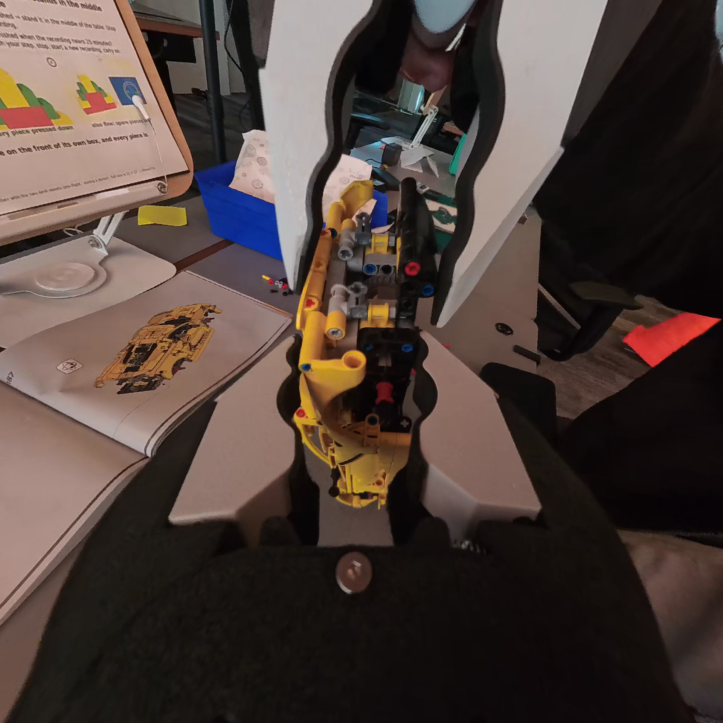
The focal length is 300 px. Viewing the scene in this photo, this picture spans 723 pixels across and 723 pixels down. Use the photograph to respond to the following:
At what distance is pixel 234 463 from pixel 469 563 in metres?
0.054

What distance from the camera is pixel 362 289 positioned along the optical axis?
12.0cm

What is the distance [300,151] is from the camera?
91 mm

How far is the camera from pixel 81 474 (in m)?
0.255

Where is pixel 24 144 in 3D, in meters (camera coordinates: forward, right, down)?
(0.275, -0.305, -0.197)

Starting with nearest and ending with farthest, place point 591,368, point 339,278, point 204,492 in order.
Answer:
1. point 204,492
2. point 339,278
3. point 591,368

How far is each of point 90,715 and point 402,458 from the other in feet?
0.398

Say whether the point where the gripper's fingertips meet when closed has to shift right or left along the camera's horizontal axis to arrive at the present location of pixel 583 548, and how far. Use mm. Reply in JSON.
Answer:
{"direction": "right", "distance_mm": 41}

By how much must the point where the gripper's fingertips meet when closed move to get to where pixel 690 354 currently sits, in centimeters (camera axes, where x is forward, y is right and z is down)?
(9.4, 26.8, 0.9)

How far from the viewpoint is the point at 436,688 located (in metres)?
0.039

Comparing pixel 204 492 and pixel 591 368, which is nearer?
pixel 204 492

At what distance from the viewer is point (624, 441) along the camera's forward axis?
0.887 feet

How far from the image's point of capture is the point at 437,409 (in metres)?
0.088

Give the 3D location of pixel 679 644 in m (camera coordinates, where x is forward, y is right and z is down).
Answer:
(0.215, 0.225, 0.200)

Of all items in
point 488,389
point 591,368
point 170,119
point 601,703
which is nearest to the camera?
point 601,703

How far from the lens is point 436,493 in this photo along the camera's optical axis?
0.069m

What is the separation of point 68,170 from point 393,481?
45.0 cm

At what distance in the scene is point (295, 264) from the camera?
11.1cm

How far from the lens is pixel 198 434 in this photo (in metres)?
0.079

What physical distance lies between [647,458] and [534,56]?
0.980ft

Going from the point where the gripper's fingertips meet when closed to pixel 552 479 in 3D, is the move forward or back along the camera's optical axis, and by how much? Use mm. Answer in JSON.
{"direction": "back", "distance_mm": 84}

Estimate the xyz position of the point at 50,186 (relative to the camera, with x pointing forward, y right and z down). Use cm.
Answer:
(29.1, -29.9, -16.8)

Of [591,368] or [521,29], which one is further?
[591,368]

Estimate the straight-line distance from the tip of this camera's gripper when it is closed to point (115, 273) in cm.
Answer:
47.6

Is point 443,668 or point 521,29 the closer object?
point 443,668

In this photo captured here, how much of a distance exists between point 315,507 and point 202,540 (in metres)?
0.255

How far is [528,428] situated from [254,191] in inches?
24.11
